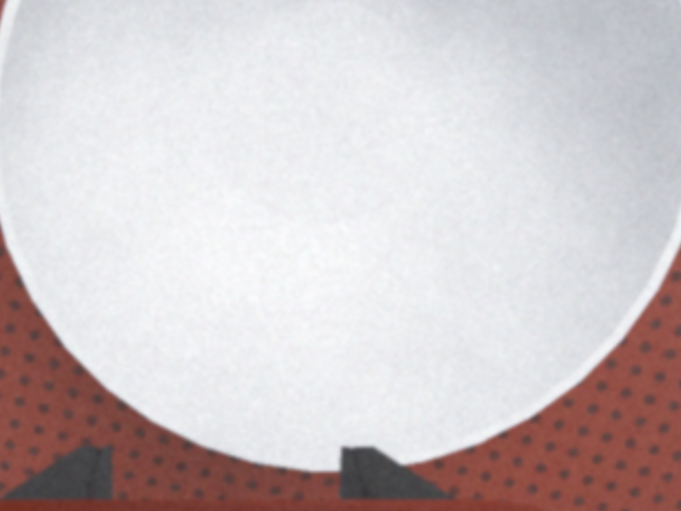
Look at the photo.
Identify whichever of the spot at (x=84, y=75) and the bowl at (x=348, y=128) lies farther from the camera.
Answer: bowl at (x=348, y=128)
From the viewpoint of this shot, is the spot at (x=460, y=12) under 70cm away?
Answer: yes
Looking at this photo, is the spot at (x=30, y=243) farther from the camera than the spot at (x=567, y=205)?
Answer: no
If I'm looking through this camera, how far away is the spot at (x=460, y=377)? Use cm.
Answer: 28.3
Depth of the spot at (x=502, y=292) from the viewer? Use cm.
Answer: 29.4
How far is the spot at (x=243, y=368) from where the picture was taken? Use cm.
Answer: 28.6
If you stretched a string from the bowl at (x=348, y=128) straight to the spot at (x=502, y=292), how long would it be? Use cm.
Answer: 7.7
